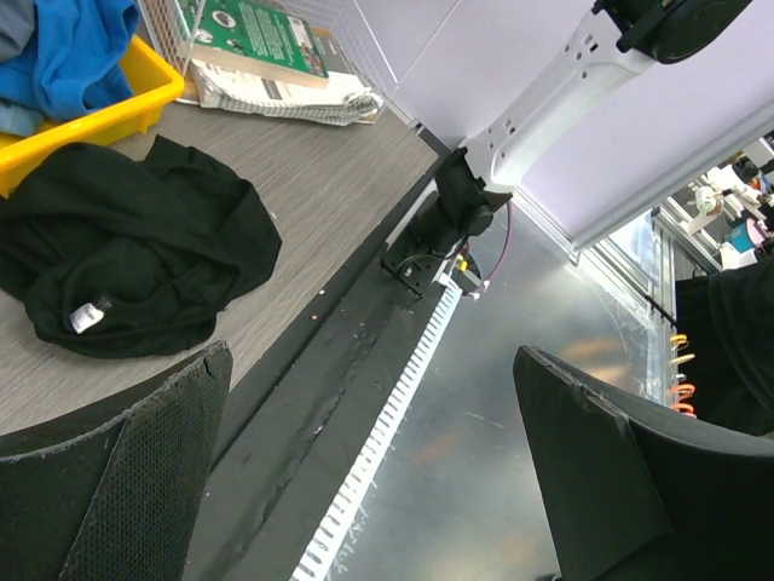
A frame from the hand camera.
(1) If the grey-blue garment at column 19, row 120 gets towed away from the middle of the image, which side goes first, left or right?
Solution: Left.
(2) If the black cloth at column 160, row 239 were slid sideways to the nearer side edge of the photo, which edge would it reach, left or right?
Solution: Left.
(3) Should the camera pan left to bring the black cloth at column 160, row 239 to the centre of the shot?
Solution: Yes.
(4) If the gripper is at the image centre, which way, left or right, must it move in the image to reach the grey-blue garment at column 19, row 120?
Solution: Left.
